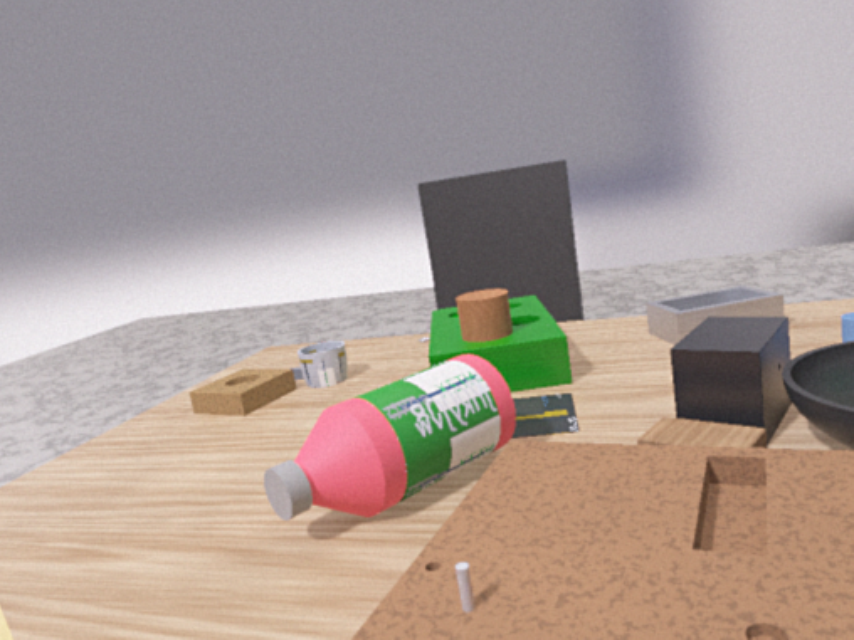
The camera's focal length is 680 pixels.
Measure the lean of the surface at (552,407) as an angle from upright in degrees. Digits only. 90
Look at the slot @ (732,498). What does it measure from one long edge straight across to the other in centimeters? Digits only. 2.8
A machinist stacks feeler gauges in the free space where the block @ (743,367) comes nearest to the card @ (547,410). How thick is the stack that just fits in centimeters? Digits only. 6.8
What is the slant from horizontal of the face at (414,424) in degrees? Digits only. 58
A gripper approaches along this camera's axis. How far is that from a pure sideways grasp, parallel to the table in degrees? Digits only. 11
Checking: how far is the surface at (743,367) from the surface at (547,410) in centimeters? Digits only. 16.3
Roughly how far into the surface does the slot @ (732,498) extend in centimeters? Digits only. 1.6
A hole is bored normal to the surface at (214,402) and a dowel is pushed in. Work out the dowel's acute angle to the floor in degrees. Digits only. 1
